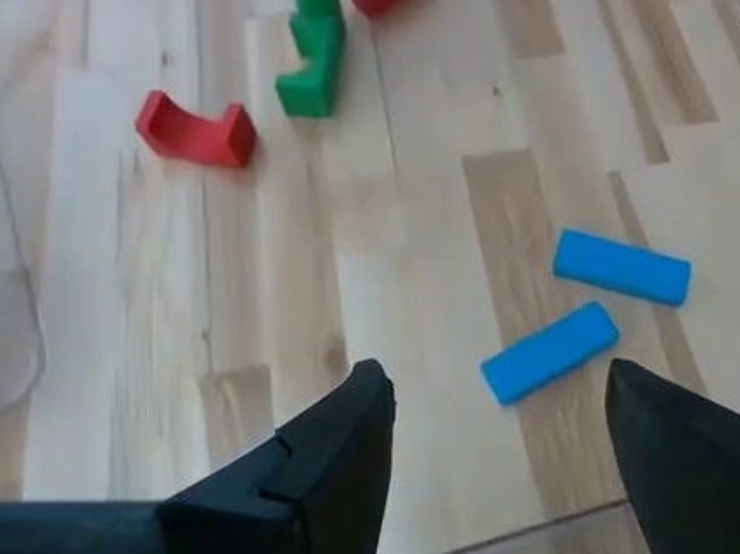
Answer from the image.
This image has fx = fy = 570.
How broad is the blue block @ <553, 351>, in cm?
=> 2.6 centimetres
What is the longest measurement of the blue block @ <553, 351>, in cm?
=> 7.7 centimetres
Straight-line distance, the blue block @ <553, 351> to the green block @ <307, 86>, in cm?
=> 21.8 centimetres
